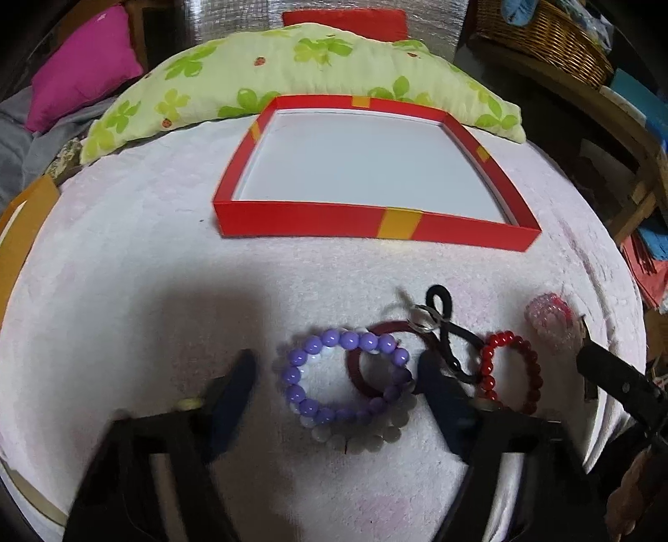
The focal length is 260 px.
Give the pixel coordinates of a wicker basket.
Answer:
(551,37)

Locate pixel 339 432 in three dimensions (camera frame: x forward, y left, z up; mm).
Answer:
(116, -3, -75)

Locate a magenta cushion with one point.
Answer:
(83,66)

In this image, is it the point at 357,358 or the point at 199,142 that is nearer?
the point at 357,358

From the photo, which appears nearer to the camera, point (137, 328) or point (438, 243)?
point (137, 328)

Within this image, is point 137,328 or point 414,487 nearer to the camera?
point 414,487

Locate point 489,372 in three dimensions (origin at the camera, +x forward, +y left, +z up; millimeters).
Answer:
(125, -92, -51)

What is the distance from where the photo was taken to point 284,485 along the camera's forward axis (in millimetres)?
100

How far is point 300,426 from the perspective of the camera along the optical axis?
117 millimetres

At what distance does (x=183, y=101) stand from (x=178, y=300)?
0.341 m

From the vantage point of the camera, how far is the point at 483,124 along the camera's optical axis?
35.7cm

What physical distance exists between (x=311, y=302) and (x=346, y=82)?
13.86 inches

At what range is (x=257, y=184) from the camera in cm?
20.6

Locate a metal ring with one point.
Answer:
(421,319)

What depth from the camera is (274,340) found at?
0.140 meters

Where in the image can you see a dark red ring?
[355, 375]

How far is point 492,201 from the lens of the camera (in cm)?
22.3

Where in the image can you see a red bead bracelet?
[535,367]

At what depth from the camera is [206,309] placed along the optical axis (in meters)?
0.146

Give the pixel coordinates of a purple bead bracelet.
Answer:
(300,370)

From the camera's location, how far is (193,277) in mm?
158

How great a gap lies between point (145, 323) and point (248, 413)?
92mm

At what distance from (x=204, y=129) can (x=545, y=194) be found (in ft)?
1.734
